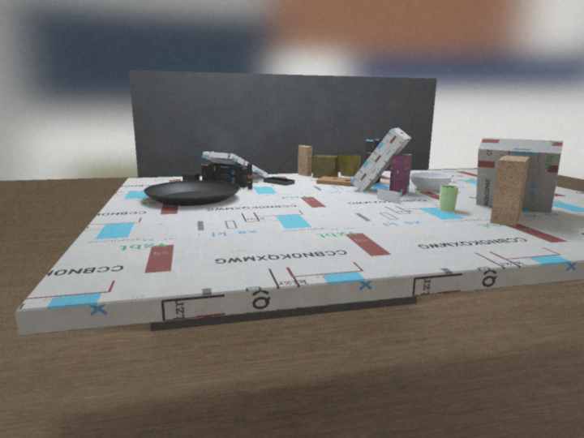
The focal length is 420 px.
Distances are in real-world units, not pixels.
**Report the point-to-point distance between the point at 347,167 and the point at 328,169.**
3 inches

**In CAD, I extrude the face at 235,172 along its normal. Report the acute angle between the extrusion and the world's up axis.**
90 degrees

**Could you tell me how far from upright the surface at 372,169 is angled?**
0 degrees

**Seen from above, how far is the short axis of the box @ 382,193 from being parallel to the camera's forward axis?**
53 degrees

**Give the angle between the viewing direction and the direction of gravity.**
75 degrees

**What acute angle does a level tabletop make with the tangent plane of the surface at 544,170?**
65 degrees

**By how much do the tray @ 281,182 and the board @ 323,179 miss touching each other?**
2 inches

